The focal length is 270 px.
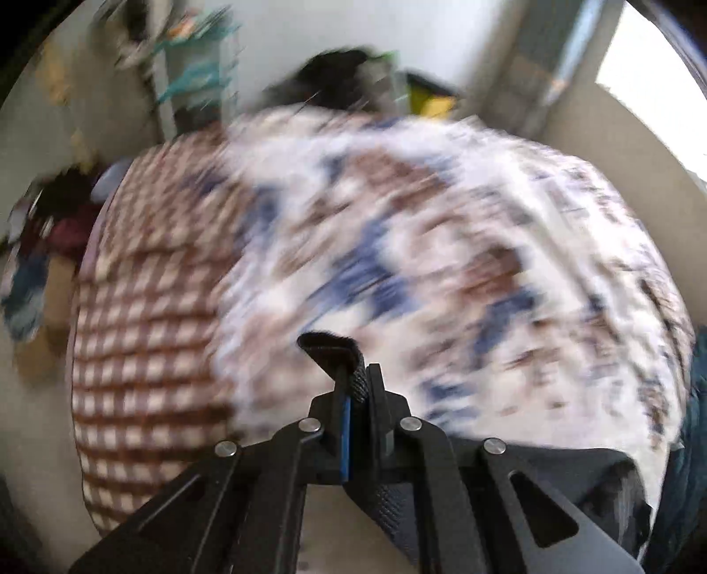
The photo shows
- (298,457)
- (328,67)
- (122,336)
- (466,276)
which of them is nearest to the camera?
(298,457)

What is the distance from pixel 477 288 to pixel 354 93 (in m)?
1.249

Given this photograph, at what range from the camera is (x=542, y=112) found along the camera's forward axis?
116.3 centimetres

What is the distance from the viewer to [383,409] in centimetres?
7.7

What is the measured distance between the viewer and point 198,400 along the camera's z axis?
0.207 m

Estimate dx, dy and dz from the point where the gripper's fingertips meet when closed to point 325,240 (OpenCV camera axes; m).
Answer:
(-0.030, -0.102, 0.188)

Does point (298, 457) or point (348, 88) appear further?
point (348, 88)

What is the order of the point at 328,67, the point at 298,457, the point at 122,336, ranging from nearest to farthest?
the point at 298,457 < the point at 122,336 < the point at 328,67

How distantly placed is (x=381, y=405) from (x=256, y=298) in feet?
0.715

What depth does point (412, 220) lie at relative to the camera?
0.364 meters

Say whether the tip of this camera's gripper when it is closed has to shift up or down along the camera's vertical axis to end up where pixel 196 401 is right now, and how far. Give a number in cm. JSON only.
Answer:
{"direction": "down", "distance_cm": 5.9}

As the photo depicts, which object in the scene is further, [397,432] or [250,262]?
[250,262]

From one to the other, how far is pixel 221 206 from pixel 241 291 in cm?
14.4

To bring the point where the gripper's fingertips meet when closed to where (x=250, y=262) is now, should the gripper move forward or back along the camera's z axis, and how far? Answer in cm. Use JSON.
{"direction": "forward", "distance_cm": 15.7}

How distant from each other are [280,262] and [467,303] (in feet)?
0.733

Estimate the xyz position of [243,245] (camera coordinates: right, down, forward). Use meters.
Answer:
(-0.126, -0.061, 0.298)

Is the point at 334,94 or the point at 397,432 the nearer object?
the point at 397,432

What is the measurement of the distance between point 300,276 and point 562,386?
1.231 feet

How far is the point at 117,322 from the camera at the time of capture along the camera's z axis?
0.729 feet

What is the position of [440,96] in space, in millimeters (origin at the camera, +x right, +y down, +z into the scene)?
(437, -986, 1015)

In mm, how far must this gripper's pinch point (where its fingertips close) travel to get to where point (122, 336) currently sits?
262

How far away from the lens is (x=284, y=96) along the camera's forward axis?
1156 millimetres

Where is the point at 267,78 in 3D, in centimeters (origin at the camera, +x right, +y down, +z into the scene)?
(-44.4, -115.7, 104.1)

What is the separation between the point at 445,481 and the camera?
0.047m

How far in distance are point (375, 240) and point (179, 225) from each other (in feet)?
0.855

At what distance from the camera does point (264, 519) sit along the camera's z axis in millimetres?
37

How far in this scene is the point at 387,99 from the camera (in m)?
1.037
